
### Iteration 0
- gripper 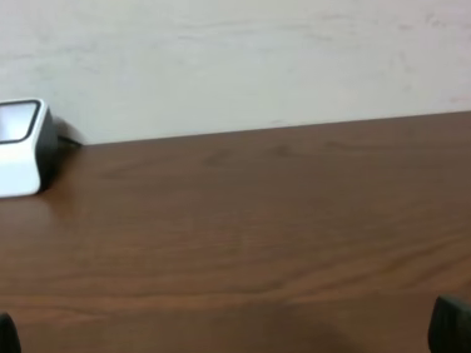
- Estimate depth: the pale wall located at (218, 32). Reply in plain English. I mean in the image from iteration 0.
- The camera's distance to the pale wall located at (218, 32) comes out to 21.5 inches.

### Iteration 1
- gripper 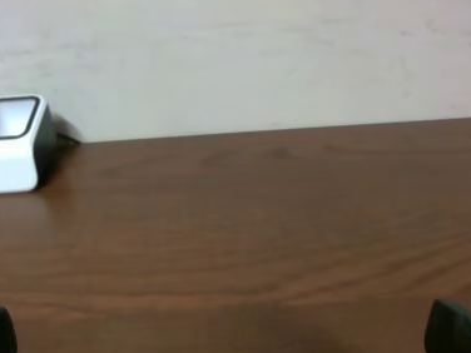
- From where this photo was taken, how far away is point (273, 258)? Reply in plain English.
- The camera is separated from point (273, 258) by 14.2 inches.
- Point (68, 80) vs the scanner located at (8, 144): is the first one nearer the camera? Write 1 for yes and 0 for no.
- 0

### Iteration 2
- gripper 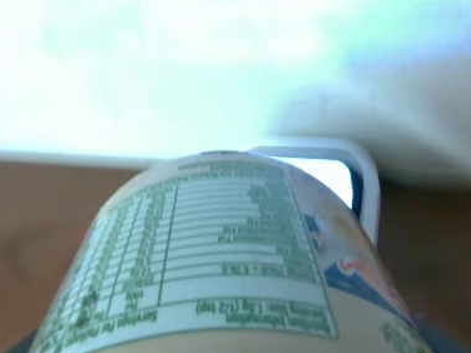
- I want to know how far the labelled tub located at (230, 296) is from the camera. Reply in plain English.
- The labelled tub located at (230, 296) lies at roughly 2.1 inches from the camera.
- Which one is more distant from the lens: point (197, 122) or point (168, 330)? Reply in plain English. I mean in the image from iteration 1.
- When point (197, 122) and point (168, 330) are compared by camera distance, the farther is point (197, 122).
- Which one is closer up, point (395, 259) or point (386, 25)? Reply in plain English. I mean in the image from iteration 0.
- Comparing how far point (395, 259) and point (386, 25) are from the camera, the nearer is point (395, 259).
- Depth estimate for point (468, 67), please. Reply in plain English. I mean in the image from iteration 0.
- The camera is separated from point (468, 67) by 23.2 inches.
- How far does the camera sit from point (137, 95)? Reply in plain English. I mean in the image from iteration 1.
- The camera sees point (137, 95) at a depth of 22.8 inches.
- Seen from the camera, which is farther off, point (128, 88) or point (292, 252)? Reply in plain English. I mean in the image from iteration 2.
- Checking point (128, 88) against point (292, 252), the farther from the camera turns out to be point (128, 88).
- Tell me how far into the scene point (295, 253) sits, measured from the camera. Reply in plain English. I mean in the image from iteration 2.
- From where the picture was taken, point (295, 253) is about 2.4 inches away.
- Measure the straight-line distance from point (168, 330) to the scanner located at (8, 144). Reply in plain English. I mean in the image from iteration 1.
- Between point (168, 330) and the scanner located at (8, 144), the distance is 12.3 inches.
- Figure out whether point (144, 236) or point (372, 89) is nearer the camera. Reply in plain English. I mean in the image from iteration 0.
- The nearer to the camera, of point (372, 89) and point (144, 236), is point (144, 236).
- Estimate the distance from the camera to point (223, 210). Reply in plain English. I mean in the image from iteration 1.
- Point (223, 210) is at a depth of 17.0 inches.
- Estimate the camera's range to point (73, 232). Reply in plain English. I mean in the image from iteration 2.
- Looking through the camera, point (73, 232) is about 14.1 inches away.
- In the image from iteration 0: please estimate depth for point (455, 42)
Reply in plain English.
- The depth at point (455, 42) is 22.6 inches.
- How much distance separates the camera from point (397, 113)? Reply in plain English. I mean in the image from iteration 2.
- The range from the camera to point (397, 113) is 9.3 inches.
